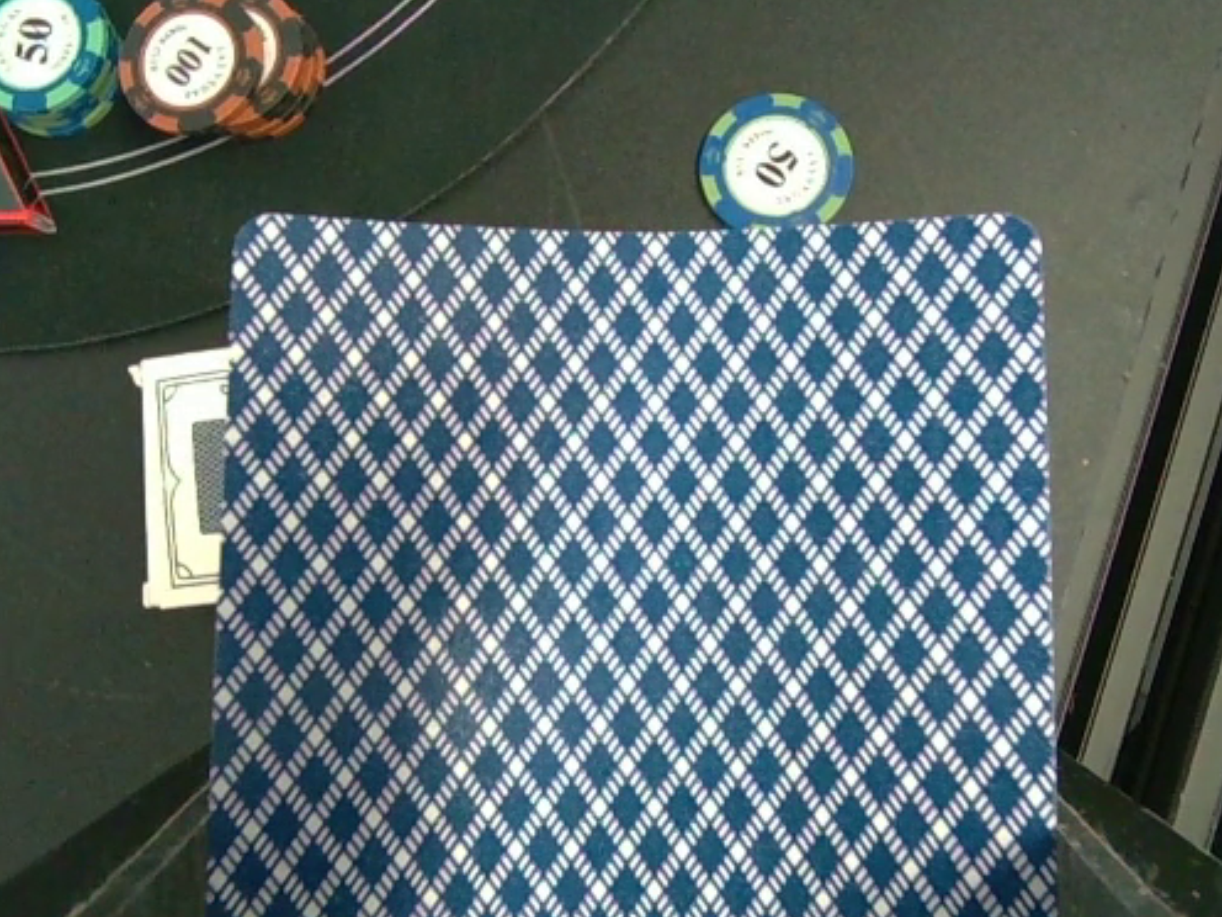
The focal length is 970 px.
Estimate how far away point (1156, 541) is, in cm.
24.4
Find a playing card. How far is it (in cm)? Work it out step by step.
Location: (188, 385)
Opposite edges: (182, 356), (182, 605)
Size in pixels = 605 - 356 = 249 px
Physical size ≈ 6.3 cm
Depth = focal length * physical size / size in pixels = 970 * 6.3 / 249 = 24.5 cm
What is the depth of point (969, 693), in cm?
6.8
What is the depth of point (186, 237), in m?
0.27
